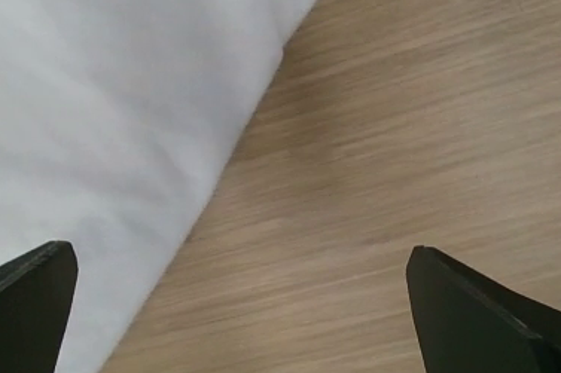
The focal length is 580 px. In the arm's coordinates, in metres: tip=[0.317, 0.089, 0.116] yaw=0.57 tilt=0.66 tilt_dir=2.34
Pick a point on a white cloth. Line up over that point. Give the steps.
White cloth: at (69, 8)
Spot straight below the gripper: (277, 179)
Gap right in the picture ~ -0.087 m
Gap up in the picture ~ 0.070 m
Picture right, in the arm's axes = (cos(yaw), sin(yaw)) = (cos(0.57), sin(0.57)) = (0.842, 0.540)
Picture up, in the arm's axes = (-sin(yaw), cos(yaw)) = (-0.540, 0.842)
Move = gap right * picture right + gap up * picture up = -0.087 * (0.842, 0.540) + 0.070 * (-0.540, 0.842) = (-0.111, 0.012) m
Goal = tip + move = (0.317, 0.089) + (-0.111, 0.012) = (0.206, 0.101) m
Length of the move = sqrt((-0.111)**2 + 0.012**2) = 0.112 m
Lined up before the move (within 0.02 m)? 0.112 >= 0.02, so no
